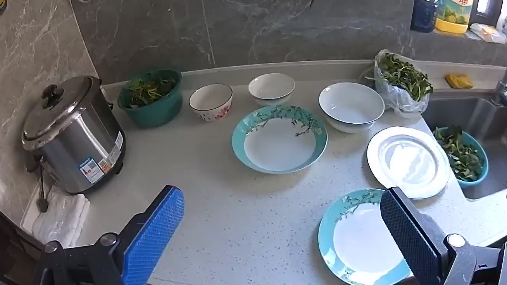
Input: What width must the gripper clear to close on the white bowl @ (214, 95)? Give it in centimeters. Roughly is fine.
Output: 12
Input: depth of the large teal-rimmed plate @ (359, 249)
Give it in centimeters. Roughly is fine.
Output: 38
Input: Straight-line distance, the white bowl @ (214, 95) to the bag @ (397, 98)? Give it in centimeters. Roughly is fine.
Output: 52
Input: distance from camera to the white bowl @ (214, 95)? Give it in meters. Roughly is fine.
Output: 0.70
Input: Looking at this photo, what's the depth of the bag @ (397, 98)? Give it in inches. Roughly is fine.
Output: 24
